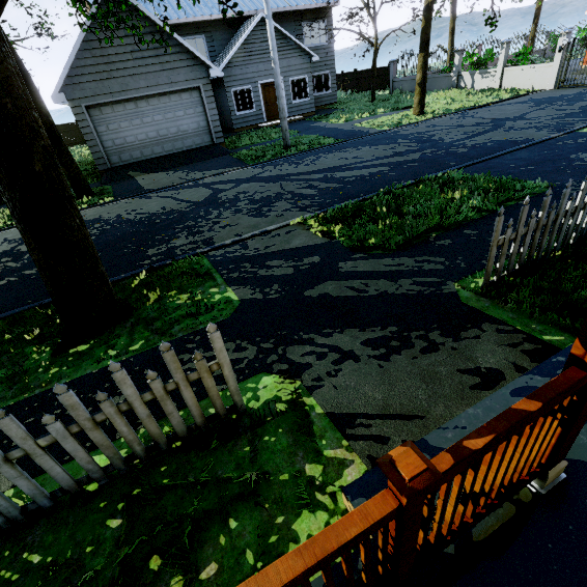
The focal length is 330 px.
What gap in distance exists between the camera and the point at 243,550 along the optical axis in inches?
85.4

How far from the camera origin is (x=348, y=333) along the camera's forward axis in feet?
13.1

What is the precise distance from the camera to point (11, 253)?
875 cm

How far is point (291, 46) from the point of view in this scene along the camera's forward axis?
21263 mm

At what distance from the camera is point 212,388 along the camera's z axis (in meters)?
2.87

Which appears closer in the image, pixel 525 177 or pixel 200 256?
pixel 200 256

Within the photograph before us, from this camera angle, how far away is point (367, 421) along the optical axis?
2872 mm

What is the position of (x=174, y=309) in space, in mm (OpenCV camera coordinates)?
(-1824, 257, 5080)

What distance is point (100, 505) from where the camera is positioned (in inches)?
103

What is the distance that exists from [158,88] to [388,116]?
11.8 meters

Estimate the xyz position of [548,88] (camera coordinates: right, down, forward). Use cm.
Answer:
(1427, -1144, 1917)

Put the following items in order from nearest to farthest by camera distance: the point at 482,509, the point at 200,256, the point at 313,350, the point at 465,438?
the point at 465,438 → the point at 482,509 → the point at 313,350 → the point at 200,256

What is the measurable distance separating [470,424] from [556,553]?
909 millimetres

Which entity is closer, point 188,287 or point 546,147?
point 188,287

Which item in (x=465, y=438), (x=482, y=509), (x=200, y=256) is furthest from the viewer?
(x=200, y=256)

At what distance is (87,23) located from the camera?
42.3 feet

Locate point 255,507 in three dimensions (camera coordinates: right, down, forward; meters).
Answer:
(-0.28, 1.59, 2.40)

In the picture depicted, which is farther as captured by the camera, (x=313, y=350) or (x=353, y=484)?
(x=313, y=350)

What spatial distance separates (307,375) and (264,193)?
765 centimetres

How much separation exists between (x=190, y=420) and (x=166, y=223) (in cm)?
697

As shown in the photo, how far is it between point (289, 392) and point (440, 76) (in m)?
29.3

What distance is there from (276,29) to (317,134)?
353 inches

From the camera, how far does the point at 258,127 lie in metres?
22.2
